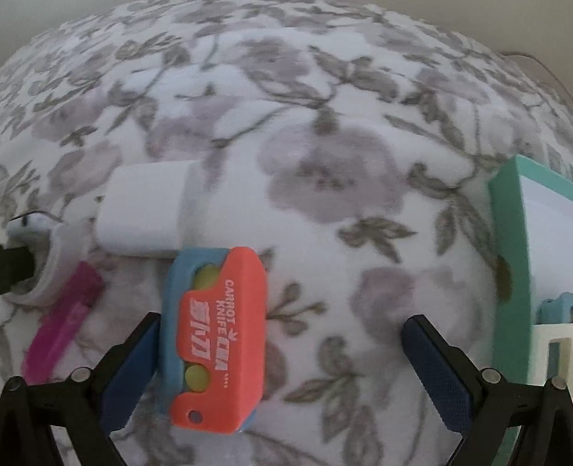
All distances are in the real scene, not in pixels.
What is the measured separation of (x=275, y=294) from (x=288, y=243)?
24 millimetres

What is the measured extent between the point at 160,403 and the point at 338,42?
0.873 ft

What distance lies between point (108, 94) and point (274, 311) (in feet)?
0.640

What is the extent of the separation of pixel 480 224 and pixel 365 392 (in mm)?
107

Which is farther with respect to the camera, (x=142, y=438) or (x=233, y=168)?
(x=233, y=168)

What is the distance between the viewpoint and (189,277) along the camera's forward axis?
0.098 meters

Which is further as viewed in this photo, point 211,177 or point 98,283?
point 211,177

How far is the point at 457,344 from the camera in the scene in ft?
0.345

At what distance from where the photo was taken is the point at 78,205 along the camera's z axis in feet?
0.441

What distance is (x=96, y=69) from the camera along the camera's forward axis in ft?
0.655

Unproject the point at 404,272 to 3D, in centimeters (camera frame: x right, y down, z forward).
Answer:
(5.3, 1.8, 12.0)

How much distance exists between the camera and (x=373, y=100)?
165 mm

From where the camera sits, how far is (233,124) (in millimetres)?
149

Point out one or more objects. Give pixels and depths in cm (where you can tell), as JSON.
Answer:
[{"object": "wristband", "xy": [45, 258]}, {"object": "teal-rimmed tray", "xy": [506, 230], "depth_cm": 11.3}, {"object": "pink stick", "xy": [59, 321], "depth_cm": 9.8}, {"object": "white clip", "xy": [566, 344]}, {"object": "white charger plug", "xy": [146, 212], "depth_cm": 10.3}]

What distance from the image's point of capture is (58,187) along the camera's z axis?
14.0cm

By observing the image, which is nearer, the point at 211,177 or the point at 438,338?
the point at 438,338

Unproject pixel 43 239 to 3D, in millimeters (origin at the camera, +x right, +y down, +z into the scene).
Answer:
(-128, 4, 107)

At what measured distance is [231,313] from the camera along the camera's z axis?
9.1 centimetres
